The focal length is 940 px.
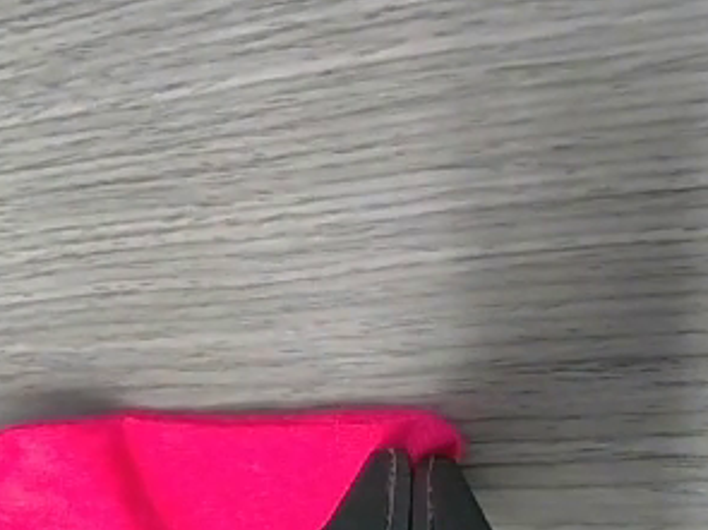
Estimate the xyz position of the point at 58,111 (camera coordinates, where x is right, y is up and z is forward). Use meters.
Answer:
(-0.049, 0.025, 0.165)

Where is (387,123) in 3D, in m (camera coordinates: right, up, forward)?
(0.005, 0.021, 0.142)

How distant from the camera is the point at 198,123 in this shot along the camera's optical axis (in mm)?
155

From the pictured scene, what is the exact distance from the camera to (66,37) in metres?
0.162

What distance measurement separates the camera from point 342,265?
0.149 metres

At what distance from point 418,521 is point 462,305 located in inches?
1.57

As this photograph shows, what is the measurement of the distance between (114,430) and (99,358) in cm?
1.3

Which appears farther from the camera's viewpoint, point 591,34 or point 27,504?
point 27,504

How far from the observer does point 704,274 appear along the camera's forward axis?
4.98 inches

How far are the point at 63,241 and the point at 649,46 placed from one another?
0.340 feet

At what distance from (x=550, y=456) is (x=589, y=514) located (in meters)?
0.011

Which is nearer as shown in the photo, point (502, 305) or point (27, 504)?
point (502, 305)

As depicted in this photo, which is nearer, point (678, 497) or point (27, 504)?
point (678, 497)

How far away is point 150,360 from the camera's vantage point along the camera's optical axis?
16.8cm

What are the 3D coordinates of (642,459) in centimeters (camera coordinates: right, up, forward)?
(4.3, -2.9, 13.5)

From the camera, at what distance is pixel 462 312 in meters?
0.142

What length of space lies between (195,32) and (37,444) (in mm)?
79

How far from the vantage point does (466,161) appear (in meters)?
0.138

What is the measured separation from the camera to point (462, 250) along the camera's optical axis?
14.0 centimetres

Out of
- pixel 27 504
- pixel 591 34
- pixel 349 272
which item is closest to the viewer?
pixel 591 34

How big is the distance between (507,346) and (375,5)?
0.053 m

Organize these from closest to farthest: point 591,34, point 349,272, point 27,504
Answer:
point 591,34, point 349,272, point 27,504

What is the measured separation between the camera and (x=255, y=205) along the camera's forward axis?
15.3 cm
